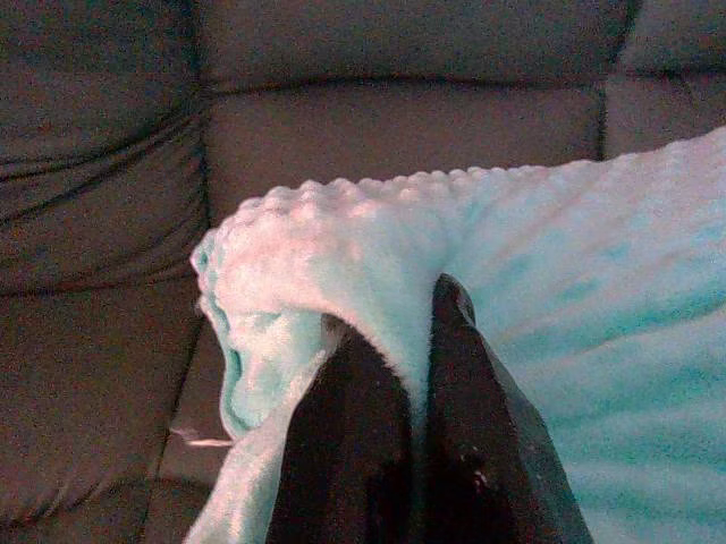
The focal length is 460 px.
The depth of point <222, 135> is 0.590 m.
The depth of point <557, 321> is 0.114 m.
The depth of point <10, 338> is 0.516 m.
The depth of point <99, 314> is 0.553 m.
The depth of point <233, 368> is 0.121 m.
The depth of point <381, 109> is 0.588 m.
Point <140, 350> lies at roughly 0.521 m from the camera.
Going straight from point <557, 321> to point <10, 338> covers 0.608 m.
